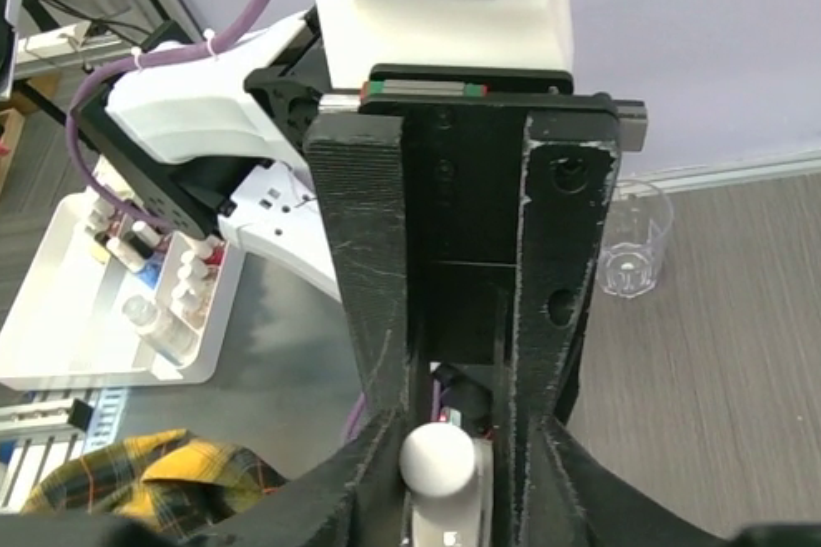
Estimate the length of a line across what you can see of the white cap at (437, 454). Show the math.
Physical span ≈ 1.5 cm
Opposite edges: (437, 423), (437, 497)
Span in pixels = 497 − 423 = 74 px
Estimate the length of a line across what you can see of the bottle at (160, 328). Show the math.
Physical span ≈ 8.8 cm
Opposite edges: (128, 299), (191, 356)
Span in pixels = √((191 − 128)² + (356 − 299)²) = 85 px
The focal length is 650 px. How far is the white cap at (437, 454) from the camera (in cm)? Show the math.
Distance from the camera = focal length × physical span ÷ span in pixels = 650 × 1.5 ÷ 74 = 13.2 cm
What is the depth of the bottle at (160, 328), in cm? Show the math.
Distance from the camera = focal length × physical span ÷ span in pixels = 650 × 8.8 ÷ 85 = 67.3 cm
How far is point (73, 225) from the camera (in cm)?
81.1
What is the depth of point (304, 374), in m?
0.68
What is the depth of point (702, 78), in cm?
65.3
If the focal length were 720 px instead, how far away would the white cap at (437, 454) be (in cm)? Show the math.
Distance from the camera = focal length × physical span ÷ span in pixels = 720 × 1.5 ÷ 74 = 14.6 cm
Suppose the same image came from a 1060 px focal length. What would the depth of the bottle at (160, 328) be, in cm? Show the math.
Distance from the camera = focal length × physical span ÷ span in pixels = 1060 × 8.8 ÷ 85 = 109.7 cm
